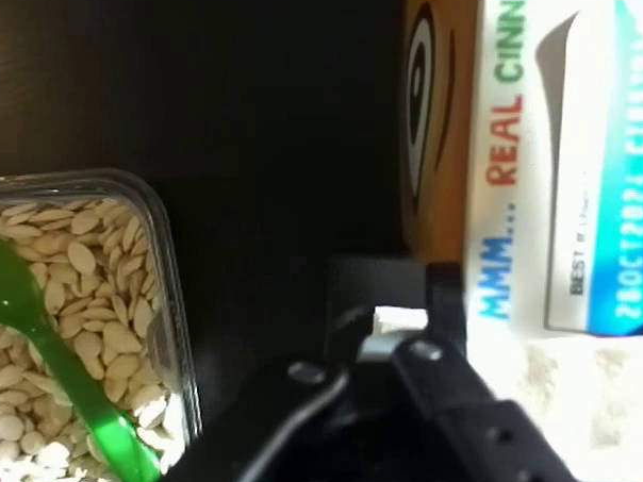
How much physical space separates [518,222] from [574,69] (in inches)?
1.26

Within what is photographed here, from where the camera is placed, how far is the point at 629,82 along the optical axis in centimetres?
14.5

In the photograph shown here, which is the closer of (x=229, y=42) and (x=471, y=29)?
(x=471, y=29)

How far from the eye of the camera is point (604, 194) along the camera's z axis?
0.484ft

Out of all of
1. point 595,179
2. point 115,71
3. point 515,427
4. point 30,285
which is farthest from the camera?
point 115,71

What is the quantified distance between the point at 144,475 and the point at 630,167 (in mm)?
341

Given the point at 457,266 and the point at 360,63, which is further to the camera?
the point at 360,63

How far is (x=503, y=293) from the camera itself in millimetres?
153

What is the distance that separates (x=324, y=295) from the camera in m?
0.454

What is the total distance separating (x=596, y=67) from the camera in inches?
5.74

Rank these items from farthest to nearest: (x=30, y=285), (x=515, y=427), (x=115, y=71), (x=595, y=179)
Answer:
(x=115, y=71), (x=30, y=285), (x=595, y=179), (x=515, y=427)

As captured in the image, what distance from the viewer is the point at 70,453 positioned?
0.436 metres

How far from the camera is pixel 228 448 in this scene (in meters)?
0.104

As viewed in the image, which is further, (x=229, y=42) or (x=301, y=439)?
(x=229, y=42)

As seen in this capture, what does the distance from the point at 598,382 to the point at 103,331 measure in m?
0.247

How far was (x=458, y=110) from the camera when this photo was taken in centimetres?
16.3

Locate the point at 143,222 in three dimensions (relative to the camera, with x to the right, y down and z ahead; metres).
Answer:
(-0.086, -0.009, 0.400)

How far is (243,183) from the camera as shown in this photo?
0.448 metres

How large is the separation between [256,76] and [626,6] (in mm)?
314

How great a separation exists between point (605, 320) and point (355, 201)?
300mm

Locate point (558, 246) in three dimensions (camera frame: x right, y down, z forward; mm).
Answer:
(47, 1, 150)

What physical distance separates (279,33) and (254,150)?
66 mm

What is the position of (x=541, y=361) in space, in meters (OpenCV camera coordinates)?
(0.104, 0.057, 0.361)
